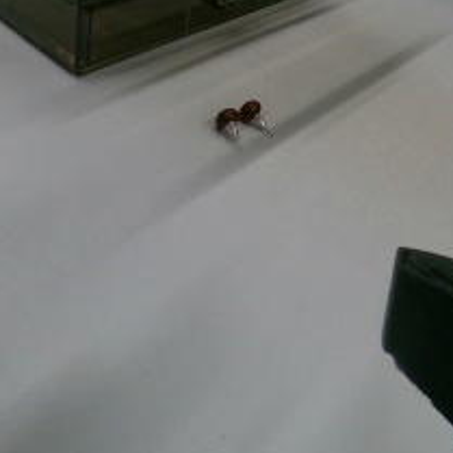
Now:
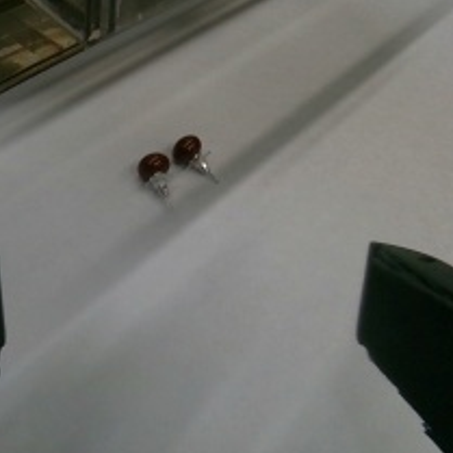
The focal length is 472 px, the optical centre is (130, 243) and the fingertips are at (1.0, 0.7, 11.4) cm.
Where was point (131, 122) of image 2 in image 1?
[204, 93]
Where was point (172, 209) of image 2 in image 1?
[241, 149]
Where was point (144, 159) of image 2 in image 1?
[221, 112]
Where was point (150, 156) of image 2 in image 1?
[225, 110]
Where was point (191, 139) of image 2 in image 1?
[254, 103]
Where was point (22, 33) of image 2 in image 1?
[129, 25]
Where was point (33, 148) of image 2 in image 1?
[132, 105]
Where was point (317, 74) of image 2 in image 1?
[339, 75]
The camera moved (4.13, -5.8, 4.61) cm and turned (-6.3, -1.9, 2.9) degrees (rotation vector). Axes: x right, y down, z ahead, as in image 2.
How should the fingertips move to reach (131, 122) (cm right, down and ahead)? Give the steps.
Match in image 1: (204, 93)
Lens distortion: small
Without the rotation = (204, 93) rotated by (6.3, 1.9, -2.9) degrees = (214, 28)
Shift in y = 28 − 122 = -94 px
Pixels from centre = 28 − 243 = -215 px
Depth = (focal length × move down − pixels from centre × move ahead) ÷ shift = (472 × (-5.8) − (-215) × 4.61) ÷ (-94) = (-2737.6 − (-991.15)) ÷ (-94) = -1746.45 ÷ (-94) = 18.6 cm
Right of the camera = (x − centre x) × depth ÷ focal length = (131 − 130) × 18.6 ÷ 472 = 0.0 cm
Down from the camera = (y − centre y) × depth ÷ focal length = (122 − 243) × 18.6 ÷ 472 = -4.8 cm
From the fingertips = (right, down, depth) − fingertips = (0.0, -4.8, 18.6) − (1.0, 0.7, 11.4) = (-1.0, -5.5, 7.2) cm
If I closed now, would that point be between the fingertips? no
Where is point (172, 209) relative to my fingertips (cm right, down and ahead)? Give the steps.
Match in image 1: (241, 149)
Lens distortion: small
Without the rotation = (241, 149) rotated by (6.3, 1.9, -2.9) degrees = (255, 86)
Shift in y = 86 − 209 = -123 px
Pixels from centre = 86 − 243 = -157 px
Depth = (focal length × move down − pixels from centre × move ahead) ÷ shift = (472 × (-5.8) − (-157) × 4.61) ÷ (-123) = (-2737.6 − (-723.77)) ÷ (-123) = -2013.83 ÷ (-123) = 16.4 cm
Right of the camera = (x − centre x) × depth ÷ focal length = (172 − 130) × 16.4 ÷ 472 = 1.5 cm
Down from the camera = (y − centre y) × depth ÷ focal length = (209 − 243) × 16.4 ÷ 472 = -1.2 cm
From the fingertips = (right, down, depth) − fingertips = (1.5, -1.2, 16.4) − (1.0, 0.7, 11.4) = (0.5, -1.9, 5.0) cm
If I closed now, would that point be between the fingertips? no
